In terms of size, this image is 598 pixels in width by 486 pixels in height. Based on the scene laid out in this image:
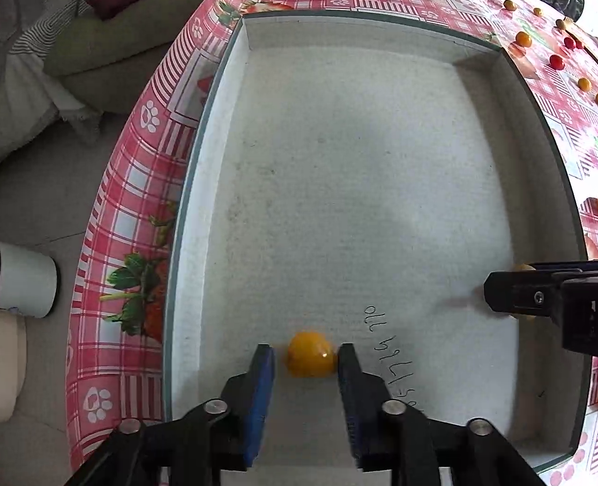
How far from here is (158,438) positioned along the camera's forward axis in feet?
0.185

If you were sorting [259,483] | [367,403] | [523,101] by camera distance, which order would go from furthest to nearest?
[523,101]
[259,483]
[367,403]

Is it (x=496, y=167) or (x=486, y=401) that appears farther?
(x=496, y=167)

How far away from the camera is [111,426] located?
100mm

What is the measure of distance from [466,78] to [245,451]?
0.269 metres

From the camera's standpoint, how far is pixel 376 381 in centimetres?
8.6

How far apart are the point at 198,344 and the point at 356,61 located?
216 millimetres

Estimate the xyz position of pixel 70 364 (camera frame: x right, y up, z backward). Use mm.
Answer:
(-97, -46, -84)

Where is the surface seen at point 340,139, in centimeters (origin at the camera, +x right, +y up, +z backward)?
(2.4, 6.1, -16.0)

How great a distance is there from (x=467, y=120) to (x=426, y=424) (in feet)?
0.622

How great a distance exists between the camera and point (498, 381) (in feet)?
0.369

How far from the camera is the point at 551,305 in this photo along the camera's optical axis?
0.293 ft

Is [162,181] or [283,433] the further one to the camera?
[162,181]

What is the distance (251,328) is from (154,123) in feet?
0.417

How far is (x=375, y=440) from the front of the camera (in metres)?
0.058

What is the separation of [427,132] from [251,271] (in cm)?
13.5

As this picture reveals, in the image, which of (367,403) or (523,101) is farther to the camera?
(523,101)

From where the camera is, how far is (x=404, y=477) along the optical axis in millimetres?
41

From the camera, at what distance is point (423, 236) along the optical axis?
139 mm

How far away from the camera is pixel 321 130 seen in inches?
6.43

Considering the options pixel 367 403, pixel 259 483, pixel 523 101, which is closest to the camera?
pixel 367 403

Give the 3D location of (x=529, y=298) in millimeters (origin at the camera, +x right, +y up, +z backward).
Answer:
(108, -22, -101)

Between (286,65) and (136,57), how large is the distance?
0.758 m
